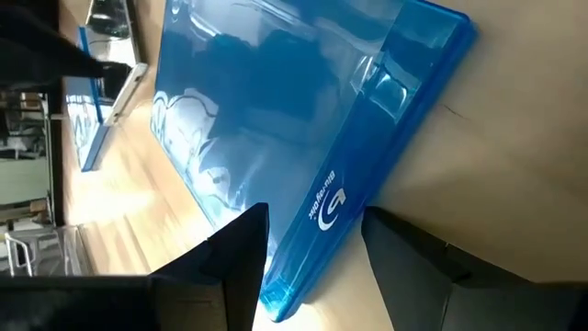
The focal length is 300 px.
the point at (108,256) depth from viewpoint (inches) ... 14
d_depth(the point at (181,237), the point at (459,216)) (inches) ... 5
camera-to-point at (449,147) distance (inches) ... 3
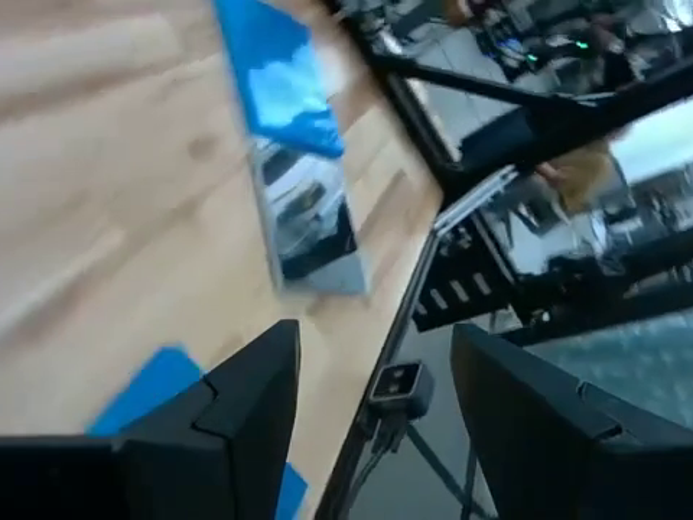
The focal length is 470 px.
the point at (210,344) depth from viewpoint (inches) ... 12
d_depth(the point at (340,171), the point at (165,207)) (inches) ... 8
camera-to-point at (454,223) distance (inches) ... 27
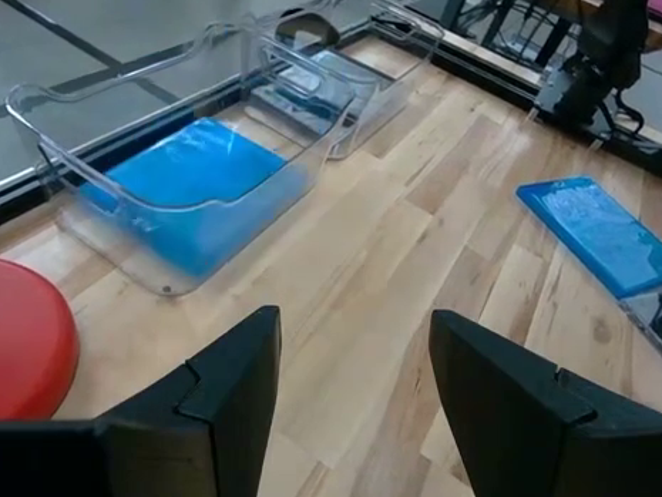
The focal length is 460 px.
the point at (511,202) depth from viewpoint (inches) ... 23
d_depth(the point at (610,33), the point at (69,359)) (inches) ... 14
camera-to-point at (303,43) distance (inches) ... 27
